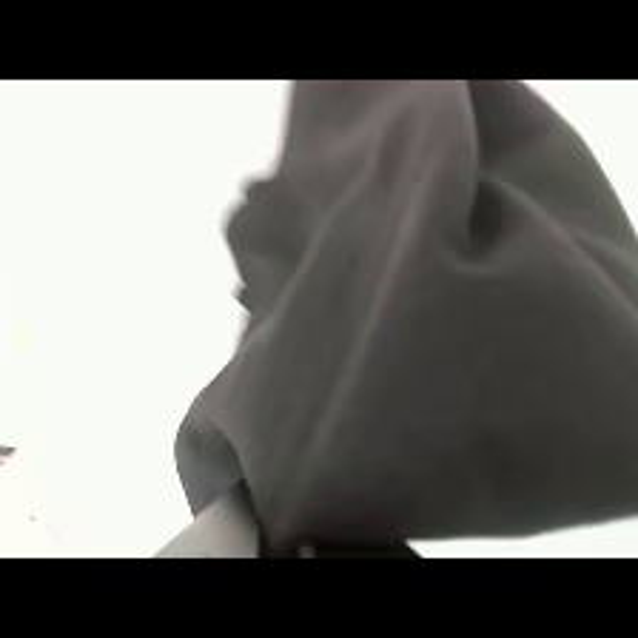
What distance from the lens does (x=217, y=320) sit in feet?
1.513

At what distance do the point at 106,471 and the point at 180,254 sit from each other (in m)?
0.240

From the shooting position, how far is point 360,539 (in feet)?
0.449

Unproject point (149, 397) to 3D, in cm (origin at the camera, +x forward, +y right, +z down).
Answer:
(54.0, -10.5, 3.5)

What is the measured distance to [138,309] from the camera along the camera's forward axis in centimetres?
53.2

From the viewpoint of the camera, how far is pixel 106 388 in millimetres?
588

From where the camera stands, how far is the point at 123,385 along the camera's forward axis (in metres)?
0.566

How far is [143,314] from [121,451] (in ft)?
0.445

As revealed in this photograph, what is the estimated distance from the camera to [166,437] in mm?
528

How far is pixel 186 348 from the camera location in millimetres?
493

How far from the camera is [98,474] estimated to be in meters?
0.623

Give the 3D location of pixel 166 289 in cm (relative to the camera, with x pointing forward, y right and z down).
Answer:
(50.2, -8.5, -5.0)

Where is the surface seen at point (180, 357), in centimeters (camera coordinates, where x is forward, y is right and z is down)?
(50.1, -7.4, 0.2)

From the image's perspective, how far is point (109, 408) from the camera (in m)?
0.589

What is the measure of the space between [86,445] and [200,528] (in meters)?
0.517
